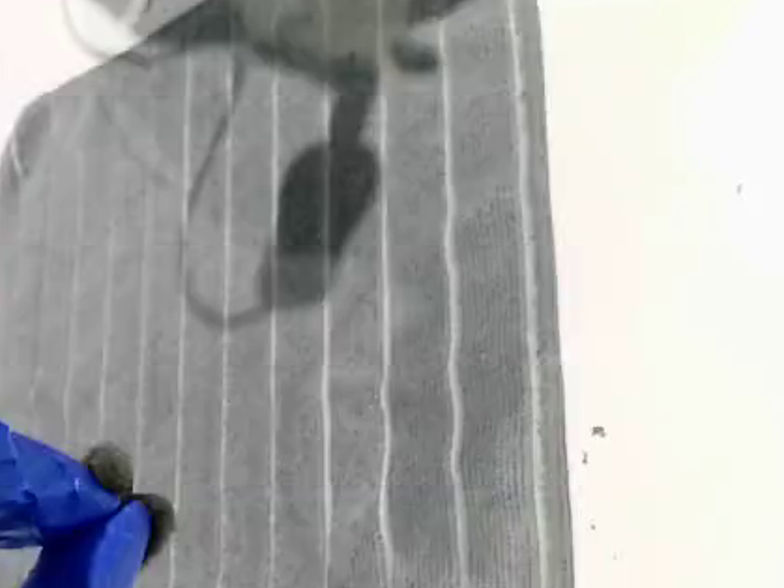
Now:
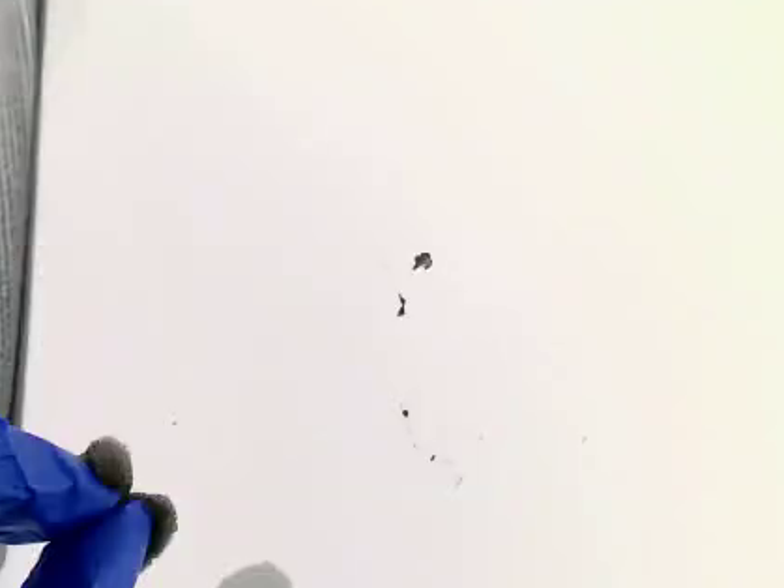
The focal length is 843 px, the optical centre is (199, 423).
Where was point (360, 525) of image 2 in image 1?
out of view
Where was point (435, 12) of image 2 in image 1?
[625, 284]
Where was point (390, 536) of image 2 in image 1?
out of view
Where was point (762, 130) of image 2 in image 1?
out of view
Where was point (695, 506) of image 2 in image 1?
out of view
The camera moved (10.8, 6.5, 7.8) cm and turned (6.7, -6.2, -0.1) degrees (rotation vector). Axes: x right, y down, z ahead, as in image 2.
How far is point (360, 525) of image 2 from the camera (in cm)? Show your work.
In image 1: out of view, so can't triangulate
Depth ≈ 13.4 cm
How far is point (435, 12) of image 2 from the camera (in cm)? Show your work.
In image 1: (625, 284)
Lens distortion: small
Without the rotation = (625, 284) rotated by (-6.7, 6.2, 0.1) degrees = (740, 379)
Shift in y = 379 − 12 = 367 px
Pixels from centre = 379 − 423 = -44 px
Depth = (focal length × move down − pixels from centre × move ahead) ÷ shift = (843 × 6.5 − (-44) × 7.8) ÷ 367 = (5479.5 − (-343.2)) ÷ 367 = 5822.7 ÷ 367 = 15.9 cm
